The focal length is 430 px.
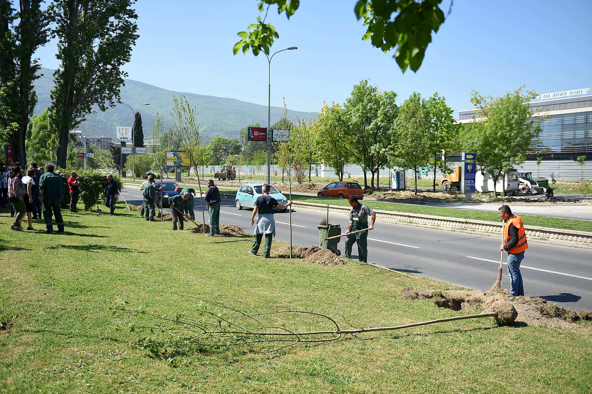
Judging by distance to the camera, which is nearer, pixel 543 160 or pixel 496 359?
pixel 496 359

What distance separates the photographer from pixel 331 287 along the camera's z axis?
7.41 meters

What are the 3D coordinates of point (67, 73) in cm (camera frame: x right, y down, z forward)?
(-1329, -720, 2484)

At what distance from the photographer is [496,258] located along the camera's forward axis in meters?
11.5

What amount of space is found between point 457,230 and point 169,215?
12636 mm

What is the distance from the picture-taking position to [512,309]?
223 inches

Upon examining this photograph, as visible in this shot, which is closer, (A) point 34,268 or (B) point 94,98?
(A) point 34,268

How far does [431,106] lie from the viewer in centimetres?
3497

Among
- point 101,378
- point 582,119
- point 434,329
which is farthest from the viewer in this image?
point 582,119

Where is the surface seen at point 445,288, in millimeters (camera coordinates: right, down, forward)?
(2705, 1657, 7703)

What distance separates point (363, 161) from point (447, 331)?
33.5 m

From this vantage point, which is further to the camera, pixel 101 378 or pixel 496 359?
pixel 496 359

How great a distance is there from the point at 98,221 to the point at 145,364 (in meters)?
13.3

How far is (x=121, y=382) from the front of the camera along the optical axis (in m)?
3.65

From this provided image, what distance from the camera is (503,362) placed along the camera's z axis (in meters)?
4.49

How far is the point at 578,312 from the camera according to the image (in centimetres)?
661

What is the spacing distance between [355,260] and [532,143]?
29.4 m

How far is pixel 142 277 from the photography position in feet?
24.0

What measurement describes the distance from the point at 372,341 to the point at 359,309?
121cm

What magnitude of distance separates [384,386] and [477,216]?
16.6m

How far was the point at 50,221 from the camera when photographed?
11258 millimetres

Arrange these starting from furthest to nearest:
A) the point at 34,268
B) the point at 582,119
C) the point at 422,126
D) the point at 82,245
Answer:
the point at 582,119 > the point at 422,126 > the point at 82,245 > the point at 34,268

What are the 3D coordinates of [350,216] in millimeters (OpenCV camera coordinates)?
(1327, 461, 10328)
